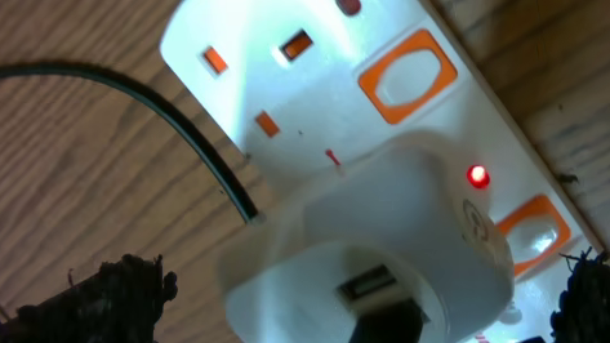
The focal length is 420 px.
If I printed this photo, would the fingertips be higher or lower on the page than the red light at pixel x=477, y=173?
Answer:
In the photo, the fingertips appear lower than the red light at pixel x=477, y=173.
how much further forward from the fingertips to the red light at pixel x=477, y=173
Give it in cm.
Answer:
Approximately 2.2 centimeters.
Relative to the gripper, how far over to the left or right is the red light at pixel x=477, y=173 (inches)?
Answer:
1.1 inches to the right, roughly.
